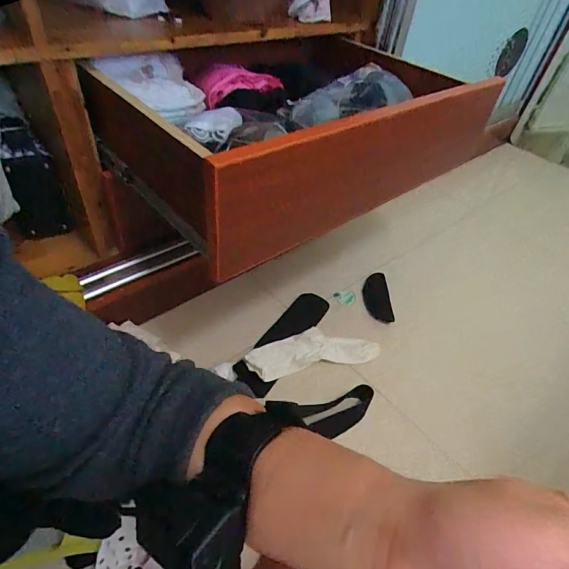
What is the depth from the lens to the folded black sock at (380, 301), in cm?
95.7
